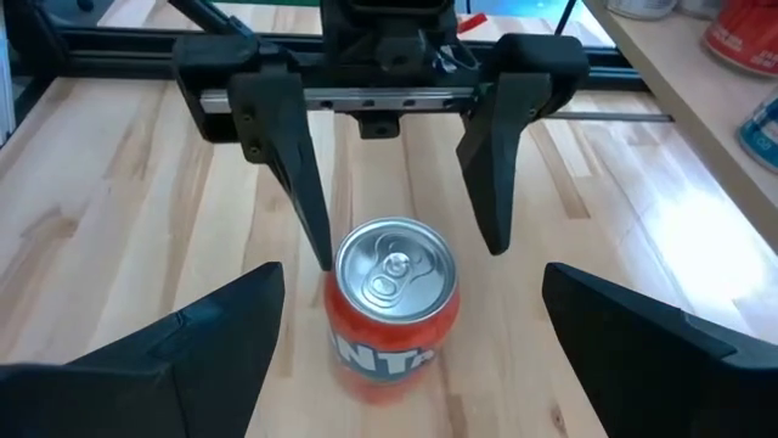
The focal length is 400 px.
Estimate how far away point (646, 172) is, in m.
0.41
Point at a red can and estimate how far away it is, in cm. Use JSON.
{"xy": [742, 35], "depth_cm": 24.9}
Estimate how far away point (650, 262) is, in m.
0.34
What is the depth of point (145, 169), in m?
0.36
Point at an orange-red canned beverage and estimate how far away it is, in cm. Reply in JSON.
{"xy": [390, 287], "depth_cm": 17.2}
